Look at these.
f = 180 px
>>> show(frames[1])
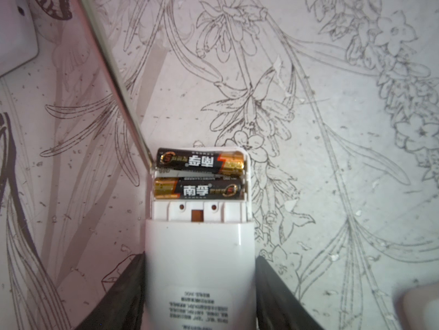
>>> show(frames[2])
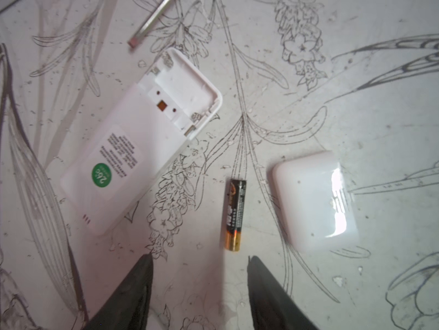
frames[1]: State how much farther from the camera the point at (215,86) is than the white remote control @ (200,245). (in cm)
2.6 cm

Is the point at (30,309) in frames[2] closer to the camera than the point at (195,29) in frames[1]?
No

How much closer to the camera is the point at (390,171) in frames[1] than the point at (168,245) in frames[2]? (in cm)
3.1 cm

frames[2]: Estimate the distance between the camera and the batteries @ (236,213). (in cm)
12.2 cm

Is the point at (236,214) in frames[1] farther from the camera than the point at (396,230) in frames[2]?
No

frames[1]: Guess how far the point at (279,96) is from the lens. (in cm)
10.8 cm

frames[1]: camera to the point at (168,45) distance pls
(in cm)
11.3 cm

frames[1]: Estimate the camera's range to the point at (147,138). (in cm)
10.9 cm

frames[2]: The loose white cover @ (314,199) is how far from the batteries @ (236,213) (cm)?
4.6 cm

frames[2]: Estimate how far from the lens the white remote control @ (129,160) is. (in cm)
11.8 cm

